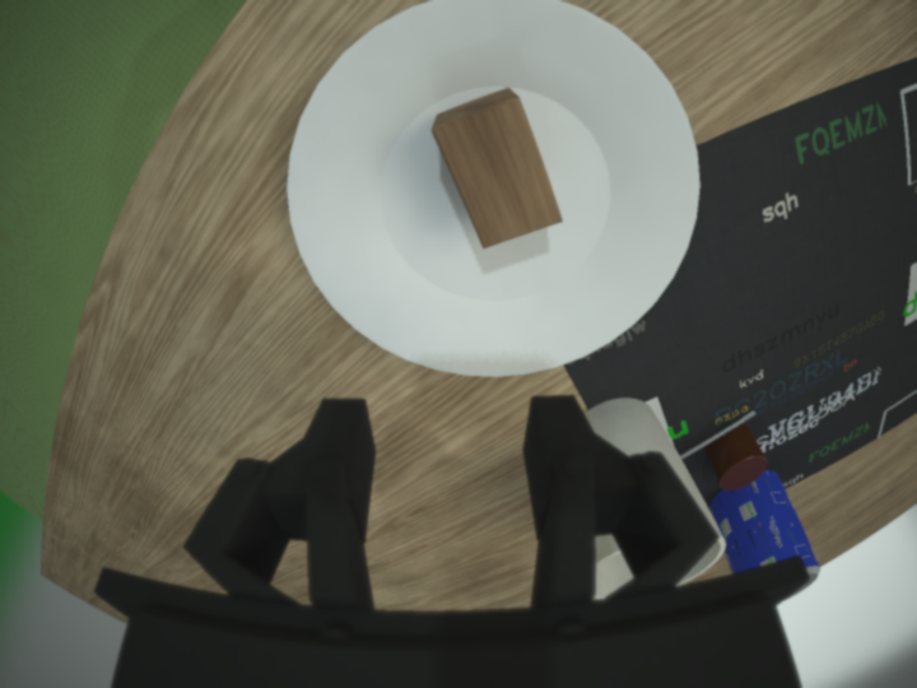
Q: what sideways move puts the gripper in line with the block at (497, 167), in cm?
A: right by 1.8 cm
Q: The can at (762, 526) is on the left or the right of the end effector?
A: right
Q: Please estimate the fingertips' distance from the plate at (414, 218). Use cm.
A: 13.2 cm
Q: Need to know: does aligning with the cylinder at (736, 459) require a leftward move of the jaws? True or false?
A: false
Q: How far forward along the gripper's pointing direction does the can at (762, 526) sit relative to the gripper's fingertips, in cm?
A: 6.5 cm
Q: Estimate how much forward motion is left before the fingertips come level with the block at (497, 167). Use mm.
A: 89 mm
